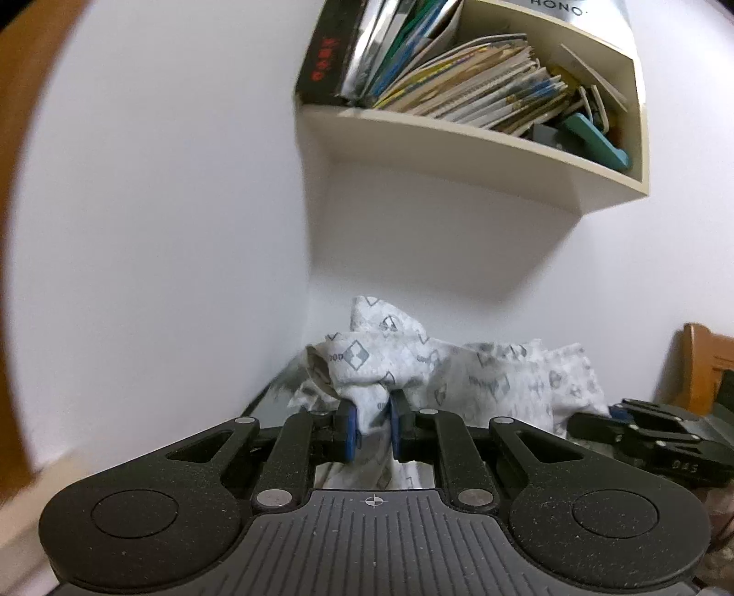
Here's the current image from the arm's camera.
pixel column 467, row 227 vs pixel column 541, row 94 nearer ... Pixel column 541, row 94
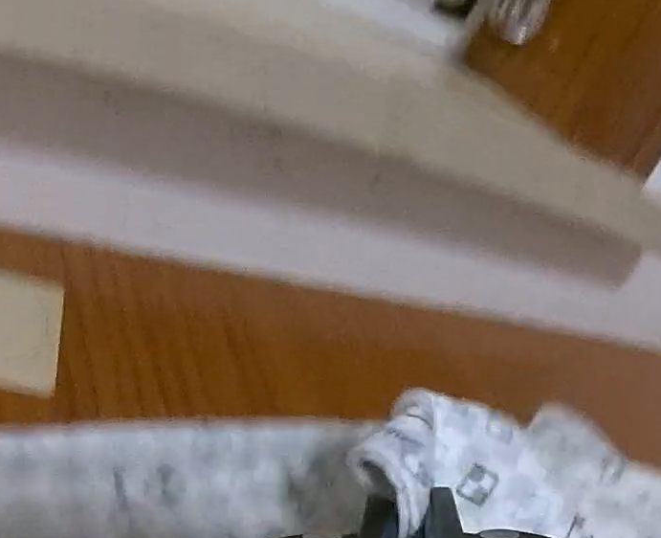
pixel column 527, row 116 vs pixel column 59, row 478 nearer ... Pixel column 59, row 478
